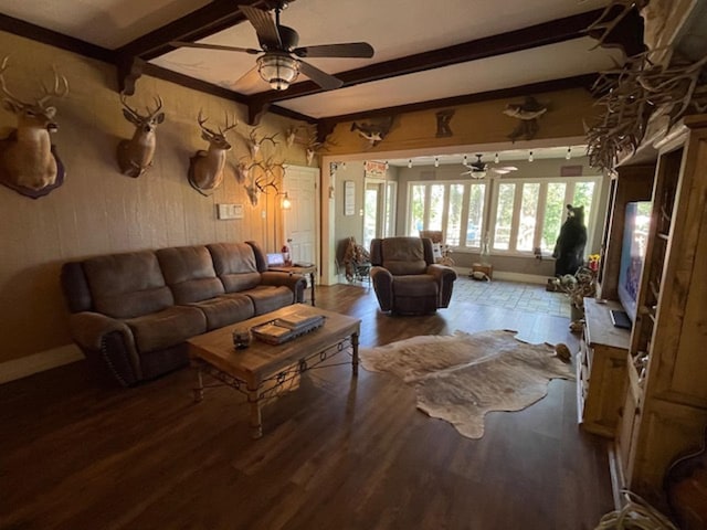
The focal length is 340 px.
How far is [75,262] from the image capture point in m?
2.97

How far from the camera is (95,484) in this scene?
5.86 feet

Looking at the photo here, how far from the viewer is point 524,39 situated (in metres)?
2.67

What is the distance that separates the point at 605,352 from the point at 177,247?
3.98 meters

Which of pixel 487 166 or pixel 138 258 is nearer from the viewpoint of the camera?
pixel 138 258

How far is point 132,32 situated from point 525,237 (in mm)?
7095

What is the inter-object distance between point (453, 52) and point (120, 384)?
3924 millimetres

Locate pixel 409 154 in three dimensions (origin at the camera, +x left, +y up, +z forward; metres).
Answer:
(-0.82, 1.64, 5.00)

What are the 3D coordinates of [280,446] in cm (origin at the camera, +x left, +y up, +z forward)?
(45, -112, 209)

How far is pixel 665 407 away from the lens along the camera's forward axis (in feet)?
4.86

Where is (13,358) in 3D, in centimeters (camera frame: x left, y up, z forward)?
(287, -79, 286)

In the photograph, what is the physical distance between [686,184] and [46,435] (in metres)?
3.65

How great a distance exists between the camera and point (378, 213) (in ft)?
26.6

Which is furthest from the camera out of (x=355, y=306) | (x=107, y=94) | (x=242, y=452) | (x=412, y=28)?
(x=355, y=306)

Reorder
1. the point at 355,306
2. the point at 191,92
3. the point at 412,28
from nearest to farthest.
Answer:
the point at 412,28 < the point at 191,92 < the point at 355,306

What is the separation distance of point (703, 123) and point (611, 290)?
2163 millimetres

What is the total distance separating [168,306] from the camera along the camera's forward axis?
3344 mm

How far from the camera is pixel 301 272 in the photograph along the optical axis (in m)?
4.70

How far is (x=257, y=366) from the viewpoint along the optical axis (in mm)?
2086

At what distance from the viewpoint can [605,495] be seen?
1765 millimetres

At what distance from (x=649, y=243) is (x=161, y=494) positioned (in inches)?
114

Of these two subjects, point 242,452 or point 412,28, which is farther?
point 412,28

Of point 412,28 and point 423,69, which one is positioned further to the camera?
point 423,69
